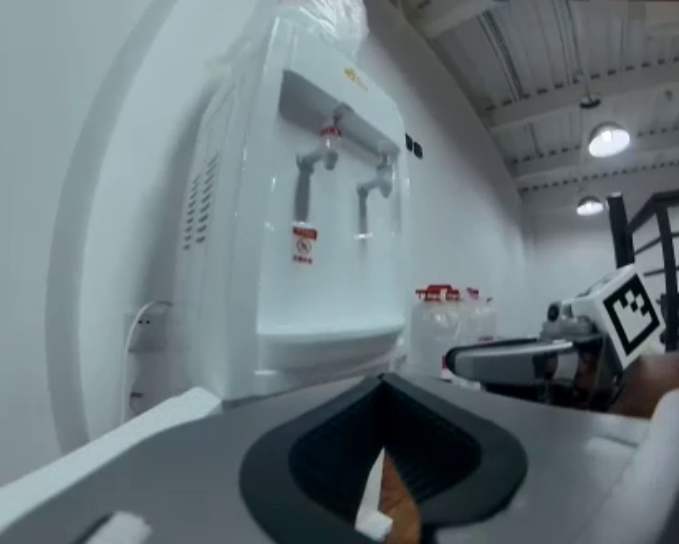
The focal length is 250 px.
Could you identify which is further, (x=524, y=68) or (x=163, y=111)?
(x=524, y=68)

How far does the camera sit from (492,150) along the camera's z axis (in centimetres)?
319.3

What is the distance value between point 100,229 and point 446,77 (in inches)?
117.56

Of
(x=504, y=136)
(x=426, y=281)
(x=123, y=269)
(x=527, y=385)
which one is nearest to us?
(x=527, y=385)

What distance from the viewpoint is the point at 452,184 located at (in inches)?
70.27

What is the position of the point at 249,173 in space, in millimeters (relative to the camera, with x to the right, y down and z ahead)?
(-85, -94, 217)

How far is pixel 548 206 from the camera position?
15.909 feet

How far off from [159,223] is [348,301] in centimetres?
45.6

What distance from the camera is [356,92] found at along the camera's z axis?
32.8 centimetres

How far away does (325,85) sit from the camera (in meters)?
0.28

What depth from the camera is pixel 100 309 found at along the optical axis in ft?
1.24

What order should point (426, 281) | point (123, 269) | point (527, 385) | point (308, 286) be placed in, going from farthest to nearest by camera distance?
point (426, 281), point (123, 269), point (308, 286), point (527, 385)

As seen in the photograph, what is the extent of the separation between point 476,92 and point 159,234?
374.7cm

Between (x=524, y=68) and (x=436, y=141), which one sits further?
(x=524, y=68)

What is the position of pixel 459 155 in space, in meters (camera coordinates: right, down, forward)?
(1.081, -1.024, 1.991)

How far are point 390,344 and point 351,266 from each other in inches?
4.77

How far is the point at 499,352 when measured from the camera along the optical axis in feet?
0.58

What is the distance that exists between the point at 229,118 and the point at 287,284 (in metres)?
0.23

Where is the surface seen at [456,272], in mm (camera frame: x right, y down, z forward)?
(834, 11, 1714)

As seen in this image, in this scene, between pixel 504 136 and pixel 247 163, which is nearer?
pixel 247 163

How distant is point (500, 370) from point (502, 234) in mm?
3591

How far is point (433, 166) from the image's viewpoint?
154.7cm

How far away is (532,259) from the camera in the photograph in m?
5.06
